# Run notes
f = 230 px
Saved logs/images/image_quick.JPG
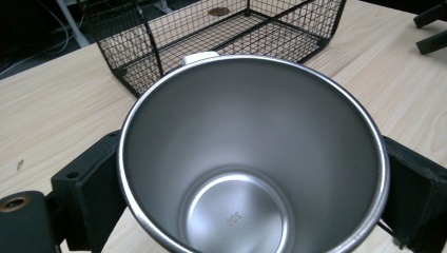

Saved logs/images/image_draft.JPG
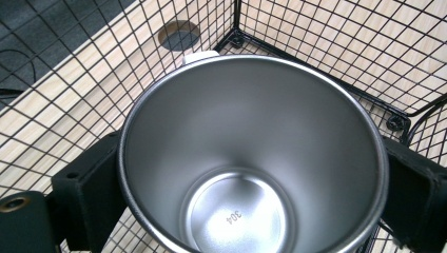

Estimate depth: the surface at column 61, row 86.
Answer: 241 mm
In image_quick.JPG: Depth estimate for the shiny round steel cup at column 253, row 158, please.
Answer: 118 mm
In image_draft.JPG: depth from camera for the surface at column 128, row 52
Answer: 261 mm
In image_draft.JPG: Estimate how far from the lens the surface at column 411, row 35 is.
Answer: 274 mm
